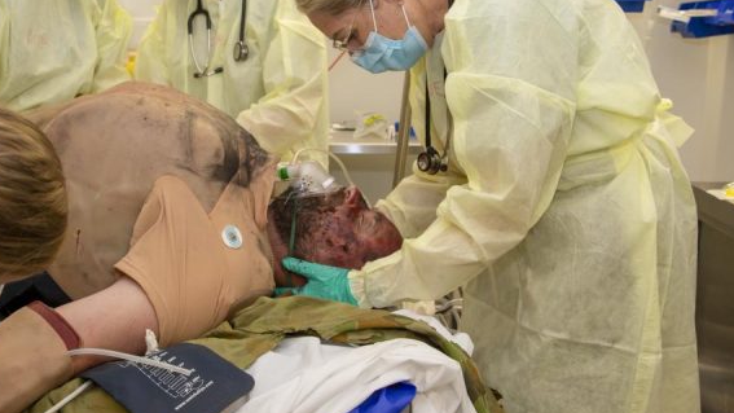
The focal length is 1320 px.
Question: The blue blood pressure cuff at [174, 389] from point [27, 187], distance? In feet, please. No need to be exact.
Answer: About 1 ft.

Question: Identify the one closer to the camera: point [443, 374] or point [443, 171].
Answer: Point [443, 374] is in front.

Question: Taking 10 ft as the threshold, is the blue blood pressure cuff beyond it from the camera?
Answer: No.

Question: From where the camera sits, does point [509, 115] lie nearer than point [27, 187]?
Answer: No.

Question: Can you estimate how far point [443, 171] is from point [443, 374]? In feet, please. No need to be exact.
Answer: Close to 2 ft.

